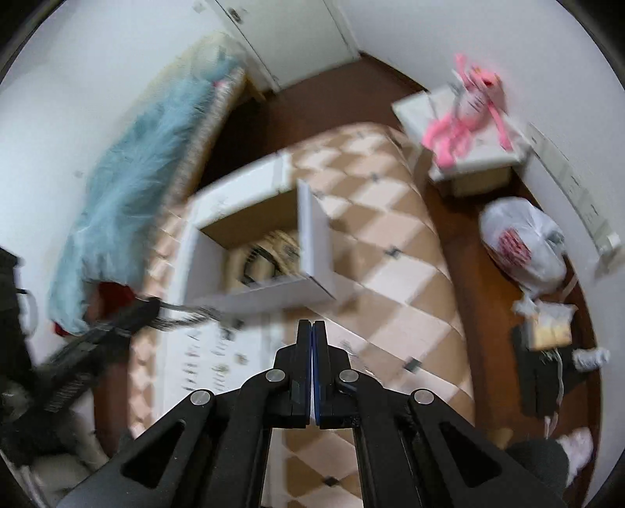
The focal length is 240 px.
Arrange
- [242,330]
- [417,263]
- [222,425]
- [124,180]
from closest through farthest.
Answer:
[222,425] < [417,263] < [242,330] < [124,180]

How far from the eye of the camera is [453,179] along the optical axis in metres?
0.579

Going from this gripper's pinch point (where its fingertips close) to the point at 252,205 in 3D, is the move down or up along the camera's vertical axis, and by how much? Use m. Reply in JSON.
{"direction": "up", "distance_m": 0.112}

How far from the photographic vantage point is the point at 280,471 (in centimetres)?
19.2

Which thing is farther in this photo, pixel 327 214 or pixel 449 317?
pixel 327 214

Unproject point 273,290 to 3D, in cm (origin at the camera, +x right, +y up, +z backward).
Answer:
(-3.6, -2.4, -22.7)

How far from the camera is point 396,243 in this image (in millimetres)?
257

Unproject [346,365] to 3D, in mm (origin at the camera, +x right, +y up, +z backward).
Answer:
(14, -40, -90)

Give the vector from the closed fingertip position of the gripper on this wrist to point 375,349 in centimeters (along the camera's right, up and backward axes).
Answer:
(6.2, -4.5, -8.9)

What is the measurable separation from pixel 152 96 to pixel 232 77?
1031 mm

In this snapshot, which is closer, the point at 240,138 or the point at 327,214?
the point at 327,214

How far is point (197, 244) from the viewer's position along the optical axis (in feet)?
1.029

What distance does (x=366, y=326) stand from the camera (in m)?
0.232

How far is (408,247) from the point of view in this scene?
24.9 centimetres

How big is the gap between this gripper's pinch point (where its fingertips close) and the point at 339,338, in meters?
0.120

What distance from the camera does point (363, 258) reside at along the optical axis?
0.267 m

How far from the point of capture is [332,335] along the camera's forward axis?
0.244m

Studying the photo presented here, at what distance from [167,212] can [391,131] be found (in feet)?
2.132

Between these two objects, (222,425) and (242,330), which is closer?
(222,425)

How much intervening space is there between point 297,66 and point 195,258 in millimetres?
2347

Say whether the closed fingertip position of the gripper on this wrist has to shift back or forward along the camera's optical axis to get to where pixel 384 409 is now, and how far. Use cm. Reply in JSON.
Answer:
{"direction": "back", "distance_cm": 6.7}

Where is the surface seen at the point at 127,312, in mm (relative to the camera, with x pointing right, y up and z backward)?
(-122, -31, -124)

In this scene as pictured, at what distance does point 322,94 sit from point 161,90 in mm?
1554

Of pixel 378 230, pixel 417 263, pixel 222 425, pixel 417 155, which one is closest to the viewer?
pixel 222 425

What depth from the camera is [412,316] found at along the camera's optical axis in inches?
8.51

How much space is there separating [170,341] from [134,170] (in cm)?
62.5

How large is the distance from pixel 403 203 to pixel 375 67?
1.962 m
